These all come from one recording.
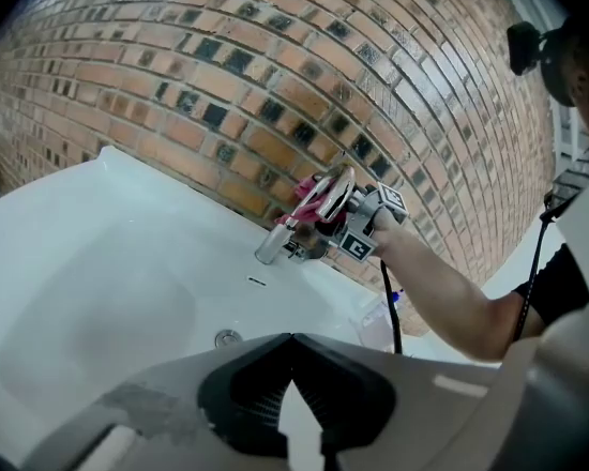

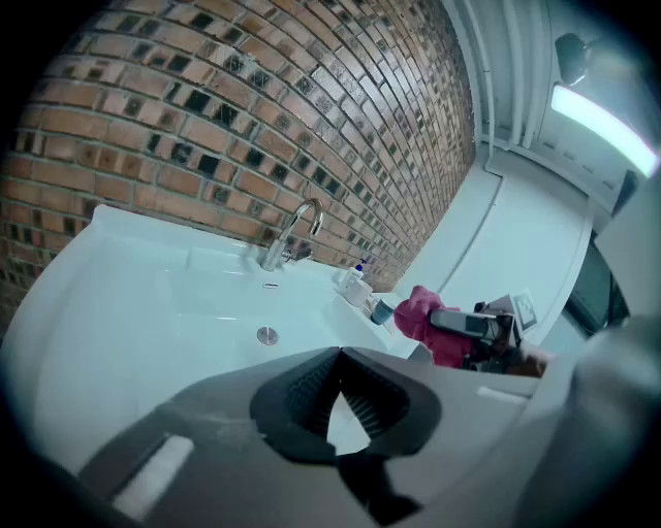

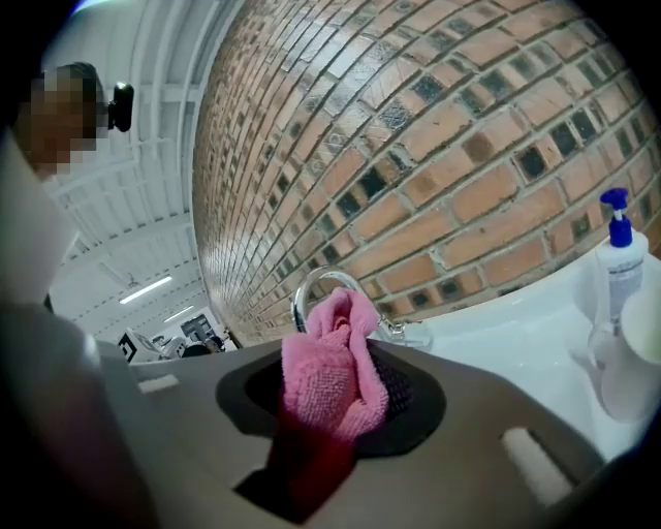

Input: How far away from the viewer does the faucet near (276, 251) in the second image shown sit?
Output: It's about 0.461 metres away.
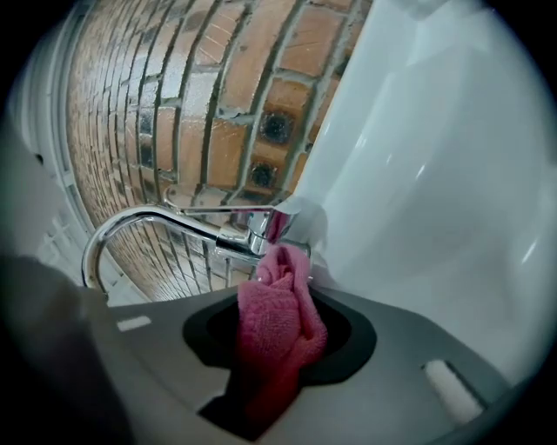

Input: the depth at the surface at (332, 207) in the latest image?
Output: Looks like 0.127 metres.
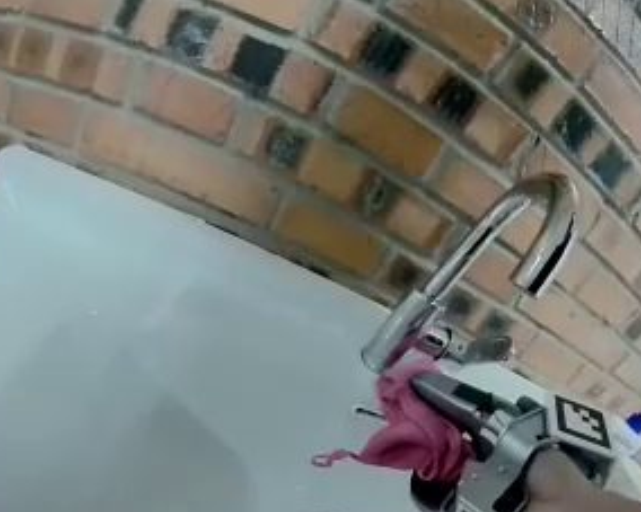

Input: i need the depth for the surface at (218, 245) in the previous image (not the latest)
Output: Roughly 0.136 metres from the viewpoint.
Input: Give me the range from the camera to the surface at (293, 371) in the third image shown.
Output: Estimated at 0.070 metres.
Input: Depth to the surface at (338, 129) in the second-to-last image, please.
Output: It's about 0.107 metres away.
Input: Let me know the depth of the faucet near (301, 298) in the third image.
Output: Close to 0.212 metres.
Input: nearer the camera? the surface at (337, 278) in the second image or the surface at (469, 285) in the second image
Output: Pretty sure it's the surface at (337, 278) in the second image.
